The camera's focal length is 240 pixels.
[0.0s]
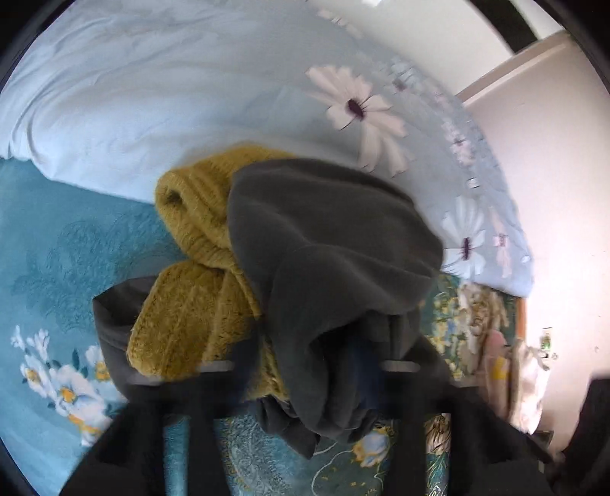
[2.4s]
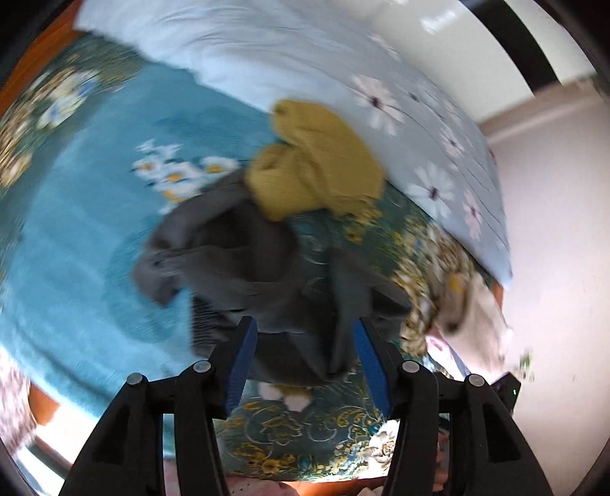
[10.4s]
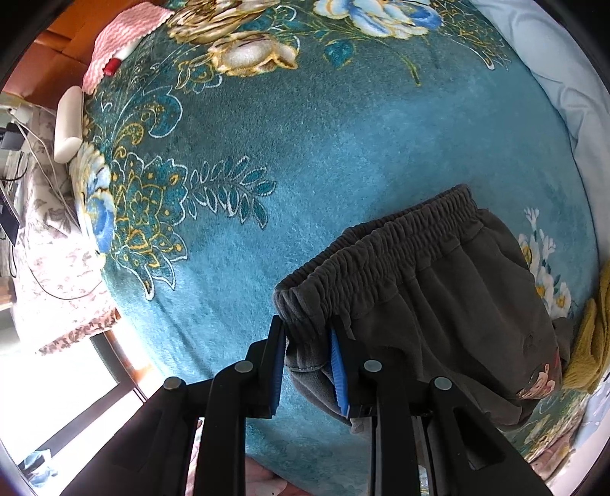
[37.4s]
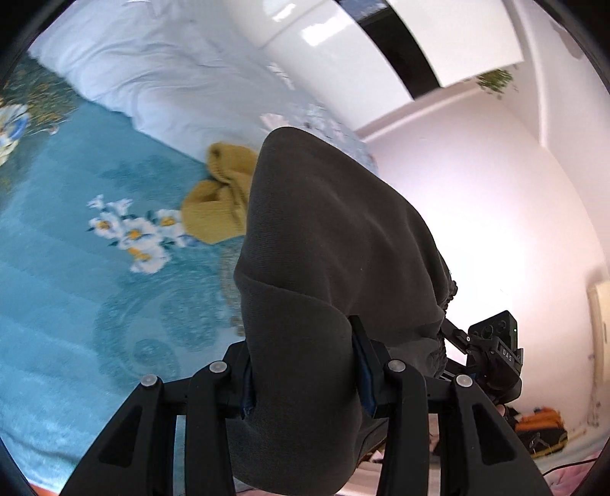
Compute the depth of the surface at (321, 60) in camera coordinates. Estimated at 104.3 centimeters.
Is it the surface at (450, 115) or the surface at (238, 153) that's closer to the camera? The surface at (238, 153) is closest.
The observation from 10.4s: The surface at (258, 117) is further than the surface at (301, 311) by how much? Around 7.9 centimeters, I think.
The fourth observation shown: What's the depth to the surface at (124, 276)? 28.4 centimeters, roughly.
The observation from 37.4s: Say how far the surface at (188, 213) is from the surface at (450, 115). approx 220.9 centimeters
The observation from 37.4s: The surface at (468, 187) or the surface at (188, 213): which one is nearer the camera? I'd say the surface at (188, 213).
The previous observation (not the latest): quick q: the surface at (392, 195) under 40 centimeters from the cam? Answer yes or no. Yes.
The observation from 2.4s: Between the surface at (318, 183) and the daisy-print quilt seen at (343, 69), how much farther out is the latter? 11.4 centimeters more distance.
